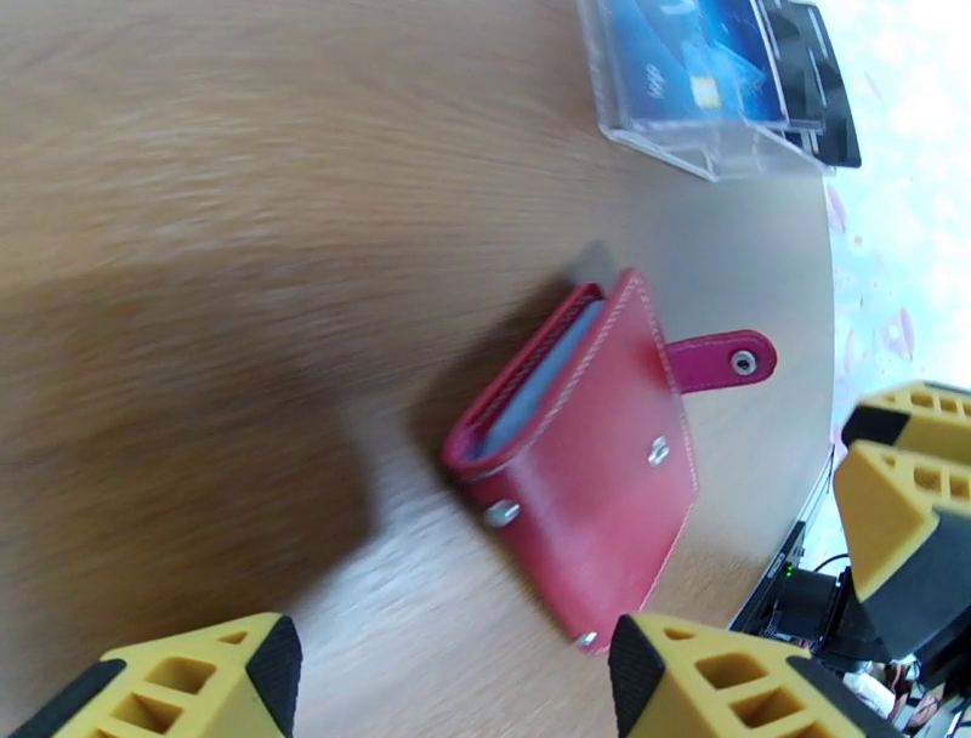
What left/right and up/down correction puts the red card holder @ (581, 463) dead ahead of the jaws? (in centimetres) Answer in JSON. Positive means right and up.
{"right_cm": 2.7, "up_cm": 0.9}
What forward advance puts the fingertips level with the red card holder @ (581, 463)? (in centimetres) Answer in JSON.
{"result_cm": 4.4}
